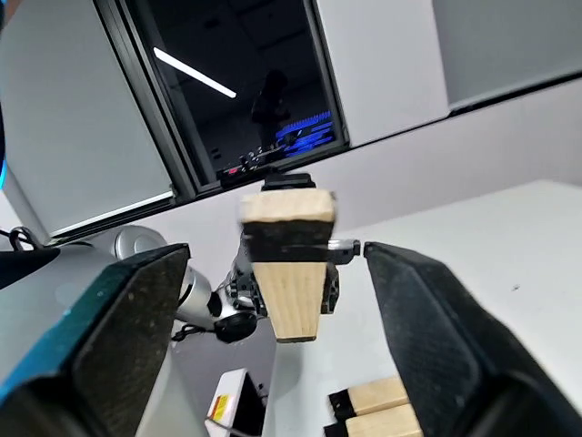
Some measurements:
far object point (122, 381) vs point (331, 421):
point (331, 421)
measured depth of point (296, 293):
15.4 cm
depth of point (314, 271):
14.1 cm
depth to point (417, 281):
6.7 cm
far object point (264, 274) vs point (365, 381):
point (365, 381)
